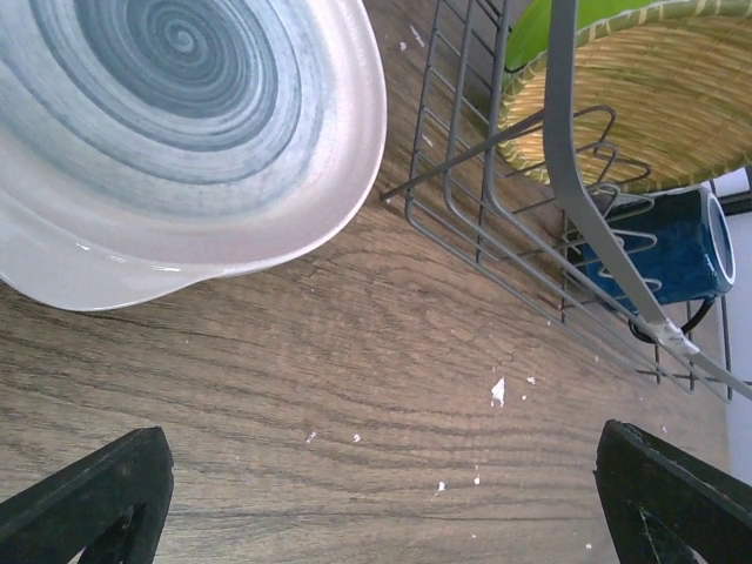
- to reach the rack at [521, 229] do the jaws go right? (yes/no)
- Yes.
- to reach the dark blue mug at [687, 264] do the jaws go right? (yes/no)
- Yes.
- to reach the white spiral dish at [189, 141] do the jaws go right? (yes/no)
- No.
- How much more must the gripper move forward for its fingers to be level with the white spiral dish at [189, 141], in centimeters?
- 10.7 cm.
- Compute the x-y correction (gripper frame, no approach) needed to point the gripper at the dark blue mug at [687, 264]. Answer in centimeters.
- 21.8 cm right, then 5.1 cm down.
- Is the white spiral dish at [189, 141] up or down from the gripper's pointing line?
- Up.
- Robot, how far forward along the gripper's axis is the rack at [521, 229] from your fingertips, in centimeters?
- 11.9 cm.
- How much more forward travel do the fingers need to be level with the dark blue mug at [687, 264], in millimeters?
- 229 mm.
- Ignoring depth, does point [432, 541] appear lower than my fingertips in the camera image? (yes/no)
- Yes.
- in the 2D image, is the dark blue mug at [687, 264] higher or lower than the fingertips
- Higher.
